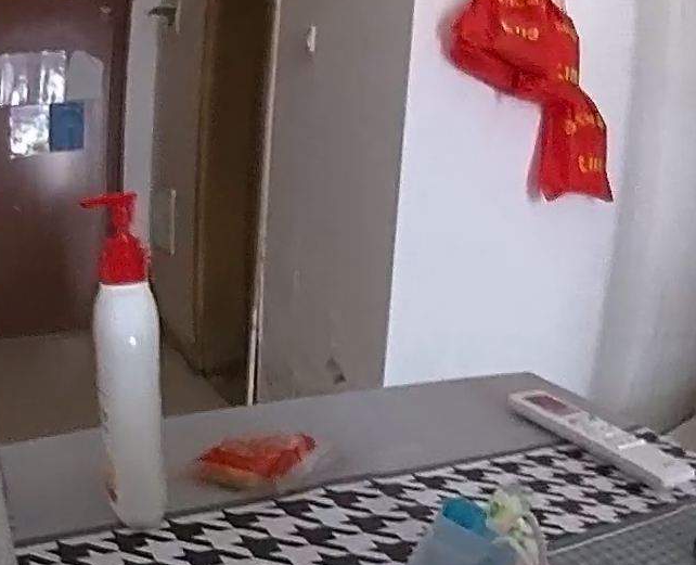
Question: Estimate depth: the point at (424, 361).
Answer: 1.60 metres

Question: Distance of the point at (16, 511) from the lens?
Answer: 0.38 metres

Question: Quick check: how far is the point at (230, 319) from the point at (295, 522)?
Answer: 2.58 metres

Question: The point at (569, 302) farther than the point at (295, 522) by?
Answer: 1.39 metres

